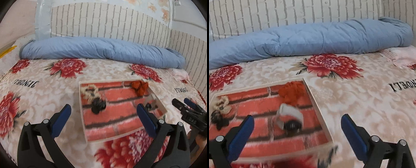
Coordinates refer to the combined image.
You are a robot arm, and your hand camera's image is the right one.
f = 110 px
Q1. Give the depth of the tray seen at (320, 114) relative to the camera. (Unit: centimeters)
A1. 26 cm

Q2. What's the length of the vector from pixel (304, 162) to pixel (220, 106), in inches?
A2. 12 in

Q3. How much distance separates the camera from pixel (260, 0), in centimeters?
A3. 71 cm

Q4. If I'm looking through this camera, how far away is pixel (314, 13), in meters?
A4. 0.87 m

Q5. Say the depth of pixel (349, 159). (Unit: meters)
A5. 0.19 m

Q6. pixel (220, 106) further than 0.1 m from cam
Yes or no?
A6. yes

